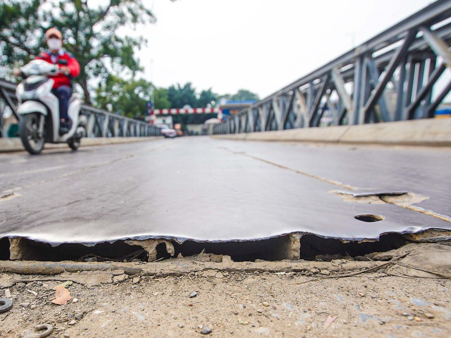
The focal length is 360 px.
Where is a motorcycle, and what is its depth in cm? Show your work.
Pixel: (45, 110)
Edge pixels: (29, 63), (72, 149)
Span in pixels = √((72 - 29)² + (149 - 63)²) = 96 px
Actual span ≈ 121.4 cm
Distance from the camera = focal length · actual span / span in pixels = 360 · 121.4 / 96 = 455.2 cm
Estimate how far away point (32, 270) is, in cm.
147.6
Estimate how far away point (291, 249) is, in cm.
149.1
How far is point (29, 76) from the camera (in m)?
4.385
